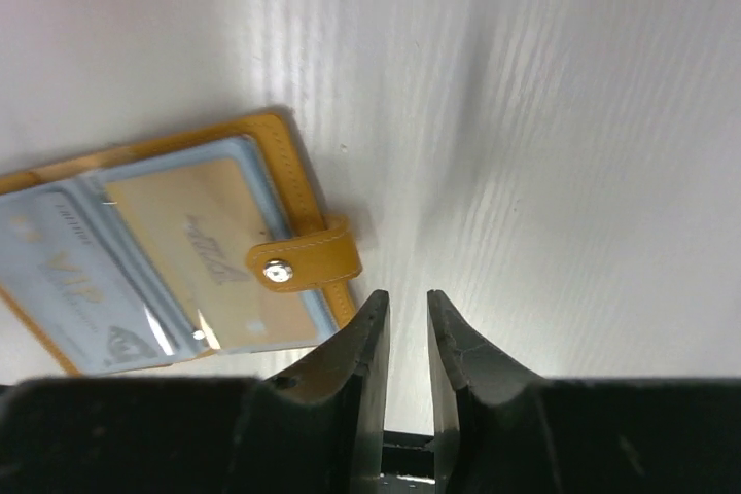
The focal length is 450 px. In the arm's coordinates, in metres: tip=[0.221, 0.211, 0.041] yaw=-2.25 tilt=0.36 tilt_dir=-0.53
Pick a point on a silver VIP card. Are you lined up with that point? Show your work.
Silver VIP card: pixel (45, 256)
Spot straight below the gripper: (412, 249)
Gap right in the image ≈ -0.154 m
Gap up in the image ≈ -0.006 m
Image right, in the arm's axes = (cos(yaw), sin(yaw)) = (cos(-2.25), sin(-2.25)) = (-0.628, -0.778)
Image up, in the arm's axes = (-sin(yaw), cos(yaw)) = (0.778, -0.628)
Move = gap right × image right + gap up × image up = -0.154 × (-0.628, -0.778) + (-0.006) × (0.778, -0.628) = (0.092, 0.124) m
Target = tip + move = (0.221, 0.211) + (0.092, 0.124) = (0.313, 0.335) m
Distance to move = √(0.092² + 0.124²) = 0.154 m
Lined up (within 0.02 m)? 0.154 ≥ 0.02, so no
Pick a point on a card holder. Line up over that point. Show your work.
Card holder: pixel (203, 201)
Spot straight below the gripper: (412, 249)
Gap right in the image ≈ -0.076 m
Gap up in the image ≈ 0.023 m
Image right, in the arm's axes = (cos(yaw), sin(yaw)) = (cos(-2.25), sin(-2.25)) = (-0.628, -0.778)
Image up, in the arm's axes = (-sin(yaw), cos(yaw)) = (0.778, -0.628)
Move = gap right × image right + gap up × image up = -0.076 × (-0.628, -0.778) + 0.023 × (0.778, -0.628) = (0.066, 0.045) m
Target = tip + move = (0.221, 0.211) + (0.066, 0.045) = (0.287, 0.256) m
Distance to move = √(0.066² + 0.045²) = 0.080 m
Lined up to begin with (within 0.02 m)? 0.080 ≥ 0.02, so no
